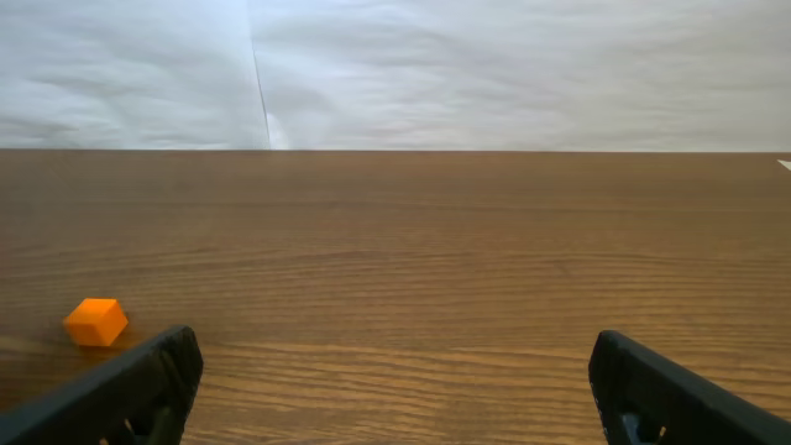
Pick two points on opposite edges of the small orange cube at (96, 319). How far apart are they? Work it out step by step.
True size ≈ 3.8 cm
Edge pixels: (96, 298), (96, 346)
Size in pixels = 346 - 298 = 48 px
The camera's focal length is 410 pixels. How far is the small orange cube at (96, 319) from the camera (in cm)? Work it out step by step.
Distance from the camera = focal length * true size / size in pixels = 410 * 3.8 / 48 = 32.5 cm
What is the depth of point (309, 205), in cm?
50.0
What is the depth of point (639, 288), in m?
0.367
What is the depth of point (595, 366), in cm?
9.6
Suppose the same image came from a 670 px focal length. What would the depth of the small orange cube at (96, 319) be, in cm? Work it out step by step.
Distance from the camera = focal length * true size / size in pixels = 670 * 3.8 / 48 = 53.0 cm
